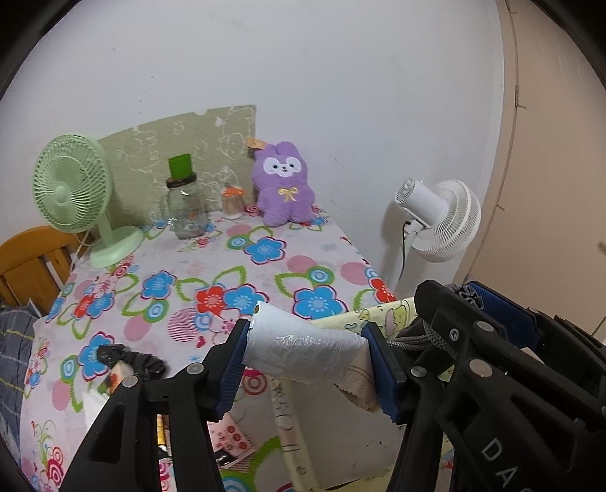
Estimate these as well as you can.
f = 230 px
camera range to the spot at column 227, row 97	43.9 cm
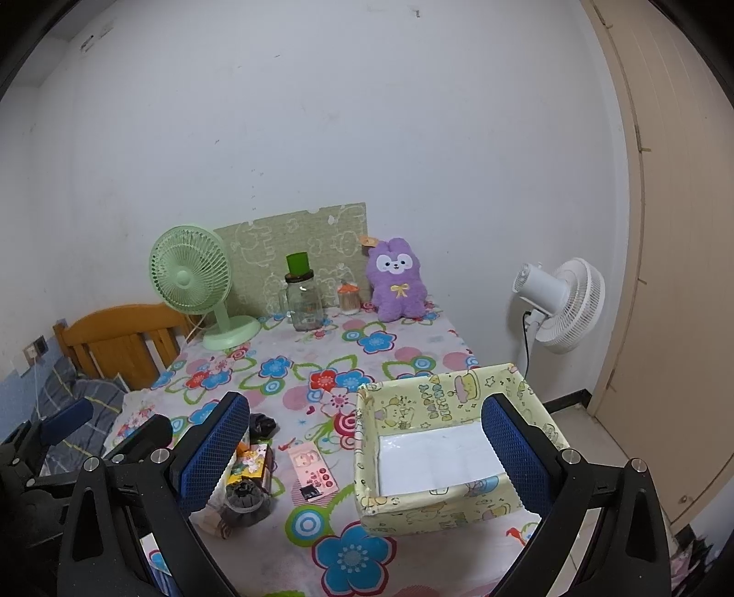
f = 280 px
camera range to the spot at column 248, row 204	68.6 cm
